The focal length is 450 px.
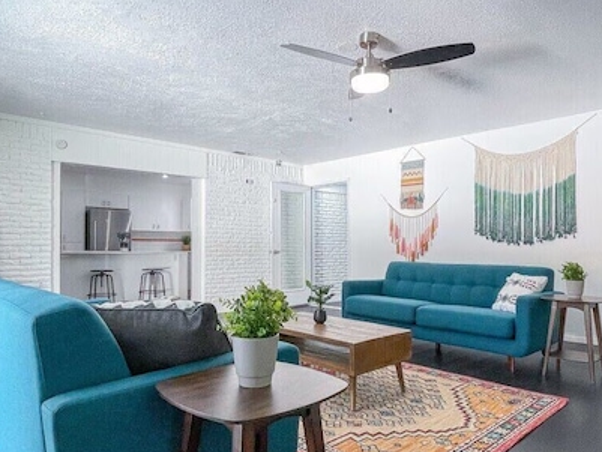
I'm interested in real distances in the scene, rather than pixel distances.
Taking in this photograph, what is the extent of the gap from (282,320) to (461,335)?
118 inches

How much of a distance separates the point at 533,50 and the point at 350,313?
3.05 metres

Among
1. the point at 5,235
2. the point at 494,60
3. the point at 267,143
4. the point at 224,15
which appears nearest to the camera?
the point at 224,15

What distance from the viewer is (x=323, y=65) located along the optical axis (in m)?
3.57

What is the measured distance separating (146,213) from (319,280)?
3.31 metres

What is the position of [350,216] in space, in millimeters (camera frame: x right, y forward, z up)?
(820, 7247, 139)

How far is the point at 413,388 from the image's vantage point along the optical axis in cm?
323

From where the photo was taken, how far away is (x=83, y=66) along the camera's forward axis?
144 inches

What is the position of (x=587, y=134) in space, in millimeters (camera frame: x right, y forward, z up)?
(3095, 4712, 982)

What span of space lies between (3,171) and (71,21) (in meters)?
2.98

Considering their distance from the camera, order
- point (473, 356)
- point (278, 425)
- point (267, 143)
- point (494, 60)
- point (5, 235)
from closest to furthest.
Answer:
point (278, 425) → point (494, 60) → point (473, 356) → point (5, 235) → point (267, 143)

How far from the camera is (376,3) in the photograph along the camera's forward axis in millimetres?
2651

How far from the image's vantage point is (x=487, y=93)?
13.8 feet

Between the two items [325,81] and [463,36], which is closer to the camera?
[463,36]

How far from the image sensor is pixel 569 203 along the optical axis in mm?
4804

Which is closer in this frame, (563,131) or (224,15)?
(224,15)

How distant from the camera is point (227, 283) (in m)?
7.03

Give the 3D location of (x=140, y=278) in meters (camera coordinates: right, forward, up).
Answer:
(-2.80, 7.96, -0.93)

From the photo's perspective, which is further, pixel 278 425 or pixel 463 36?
pixel 463 36

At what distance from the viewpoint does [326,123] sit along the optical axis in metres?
5.30

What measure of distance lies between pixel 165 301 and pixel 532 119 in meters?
4.76

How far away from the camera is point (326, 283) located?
310 inches

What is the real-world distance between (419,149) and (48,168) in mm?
4761
